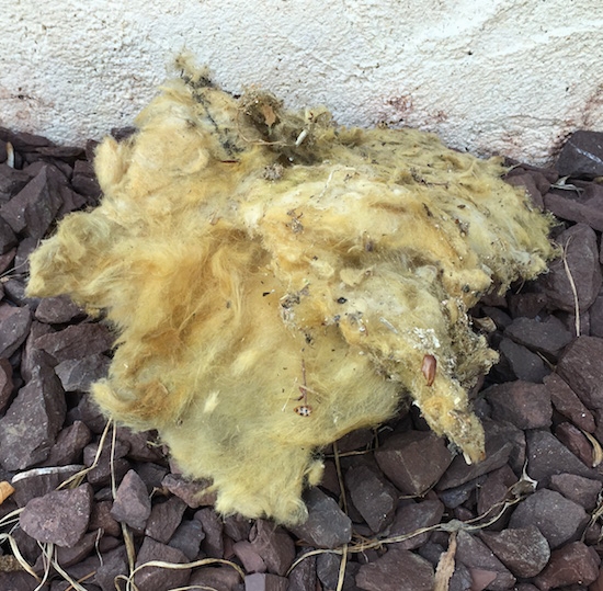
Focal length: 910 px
Prompt: How far is the spot at (x=589, y=100) beyond the spot at (x=249, y=122) as seen from the camera (centimeters)? Tell me briefly.
Response: 8.2 cm.

Prompt: How far is the spot at (x=273, y=23) beyond the spot at (x=385, y=280) as seen from the camera (centimeters)? Tell me briefly.
Response: 11.1 cm.

Prompt: how far away is the clump of insulation from the camera in this shot
(in centimeters) Tell me briefly.
Response: It's 48.9 cm away.

Prompt: How much is the distance from the clump of insulation at (x=287, y=284) to the small rock at (x=550, y=516) (centimeters)? Tell me briefly.
Response: roughly 19.1 cm

Prompt: please estimate depth for the small rock at (x=550, y=516)
(in centimeters) Tell me briefly.
Response: Estimated at 49.3 cm.

